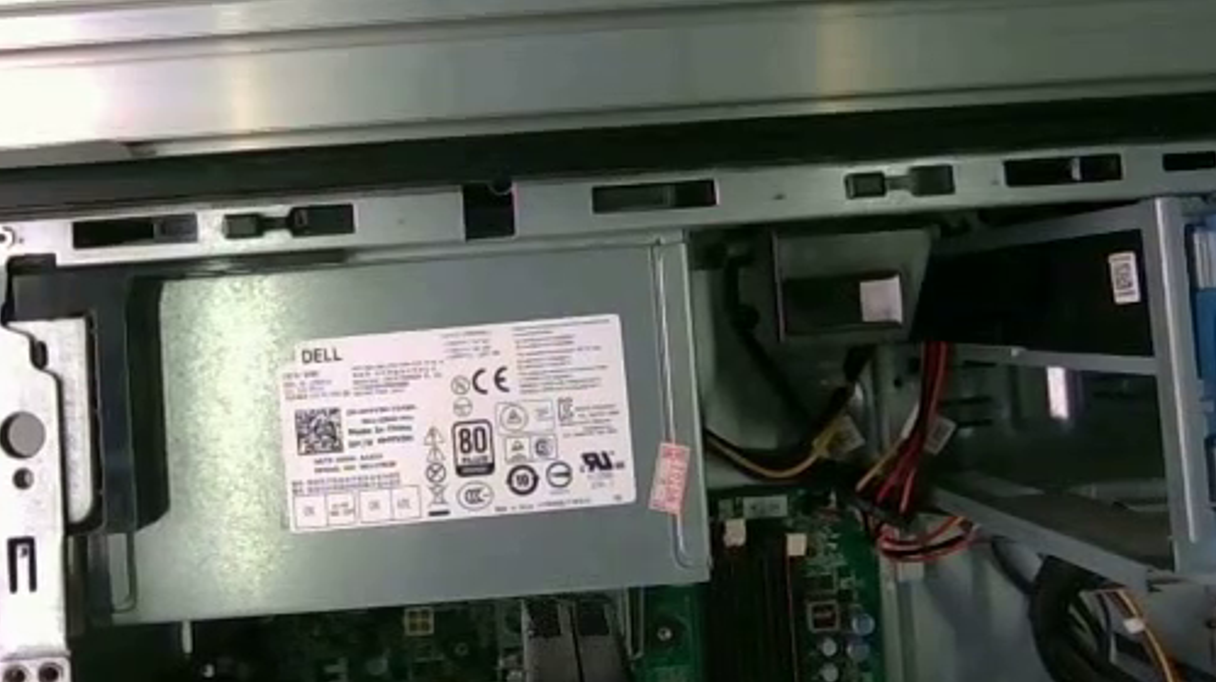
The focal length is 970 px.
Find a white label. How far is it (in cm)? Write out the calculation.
Location: (491, 420)
Endpoints: (283, 439), (628, 408)
Apparent span = √((628 − 283)² + (439 − 408)²) = 346 px
Physical span ≈ 7.7 cm
Depth = focal length × physical span / apparent span = 970 × 7.7 / 346 = 21.6 cm
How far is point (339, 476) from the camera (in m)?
0.21
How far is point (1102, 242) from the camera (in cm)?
24.0
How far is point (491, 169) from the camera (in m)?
0.21
